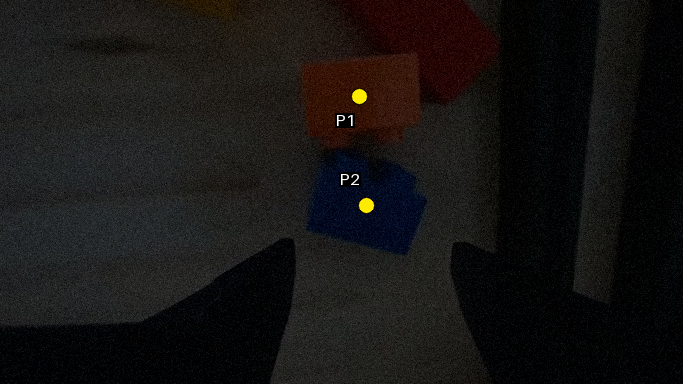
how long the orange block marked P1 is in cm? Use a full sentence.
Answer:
The overall length of the orange block marked P1 works out to 3.2 cm.
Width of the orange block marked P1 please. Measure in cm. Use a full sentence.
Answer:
In reality, the orange block marked P1 is 2.0 cm wide.
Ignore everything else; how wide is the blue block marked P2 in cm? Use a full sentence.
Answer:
The true width of the blue block marked P2 is 3.3 cm.
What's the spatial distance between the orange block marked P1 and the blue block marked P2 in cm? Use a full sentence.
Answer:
The estimated distance from the blue block marked P2 to the orange block marked P1 is 3.1 cm.
